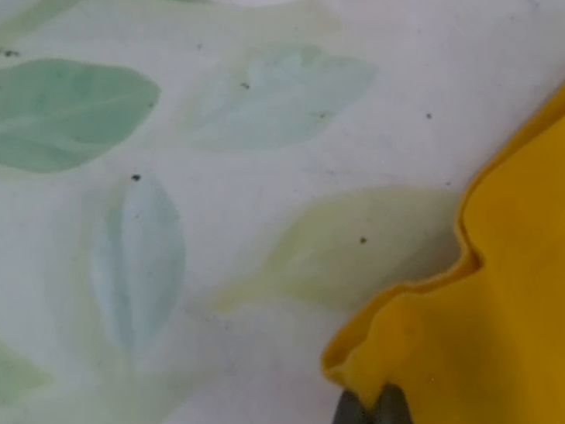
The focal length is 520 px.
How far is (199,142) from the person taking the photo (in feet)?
0.375

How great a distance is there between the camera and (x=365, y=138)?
11.0 cm

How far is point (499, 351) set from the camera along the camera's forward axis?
11.2cm

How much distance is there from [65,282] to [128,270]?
0.042ft

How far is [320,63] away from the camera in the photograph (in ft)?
0.357

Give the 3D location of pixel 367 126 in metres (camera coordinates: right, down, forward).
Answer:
(0.019, -0.017, 0.110)

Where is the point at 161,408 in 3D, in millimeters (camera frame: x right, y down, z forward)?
(-24, 38, 125)

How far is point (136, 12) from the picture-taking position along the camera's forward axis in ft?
0.365

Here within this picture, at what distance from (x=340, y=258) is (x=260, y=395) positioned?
3.2 centimetres

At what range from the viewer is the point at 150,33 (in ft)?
0.366

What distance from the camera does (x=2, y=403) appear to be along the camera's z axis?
128 mm

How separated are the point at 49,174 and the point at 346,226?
6.3 centimetres

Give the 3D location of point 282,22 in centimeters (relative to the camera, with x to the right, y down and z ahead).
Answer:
(0.0, -3.8, 10.8)

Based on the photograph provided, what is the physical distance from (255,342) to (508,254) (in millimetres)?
57

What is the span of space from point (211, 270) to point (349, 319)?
31 millimetres

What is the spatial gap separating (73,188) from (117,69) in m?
0.025

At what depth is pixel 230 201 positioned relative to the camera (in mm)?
116

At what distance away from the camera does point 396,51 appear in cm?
10.7
